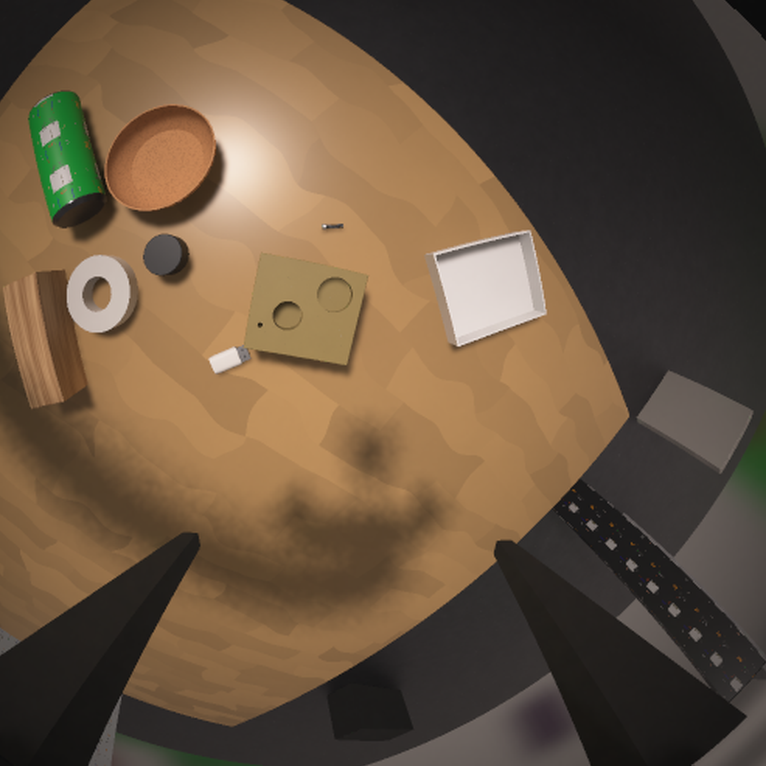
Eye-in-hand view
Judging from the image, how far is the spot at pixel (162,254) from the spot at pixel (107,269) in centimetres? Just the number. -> 5.6
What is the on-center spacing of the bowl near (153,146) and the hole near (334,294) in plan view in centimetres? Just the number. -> 19.3
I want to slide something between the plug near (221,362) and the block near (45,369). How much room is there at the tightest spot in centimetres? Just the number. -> 13.7
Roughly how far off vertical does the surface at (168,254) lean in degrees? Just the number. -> 90
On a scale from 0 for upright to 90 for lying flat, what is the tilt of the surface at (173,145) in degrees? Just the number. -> 90
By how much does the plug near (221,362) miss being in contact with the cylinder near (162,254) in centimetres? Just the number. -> 8.3
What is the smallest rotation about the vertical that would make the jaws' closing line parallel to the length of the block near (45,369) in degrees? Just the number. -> 85
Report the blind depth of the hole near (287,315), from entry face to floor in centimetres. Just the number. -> 1.3
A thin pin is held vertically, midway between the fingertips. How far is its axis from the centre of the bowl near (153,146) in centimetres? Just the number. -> 22.7
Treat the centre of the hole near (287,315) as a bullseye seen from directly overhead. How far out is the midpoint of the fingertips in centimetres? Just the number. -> 5.0
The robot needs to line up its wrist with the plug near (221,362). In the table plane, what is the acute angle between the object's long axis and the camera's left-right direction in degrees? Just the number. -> 16
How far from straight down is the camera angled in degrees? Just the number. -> 24
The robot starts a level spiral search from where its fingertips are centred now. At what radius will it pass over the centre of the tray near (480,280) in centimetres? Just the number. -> 20.0
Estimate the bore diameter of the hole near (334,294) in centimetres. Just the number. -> 2.7
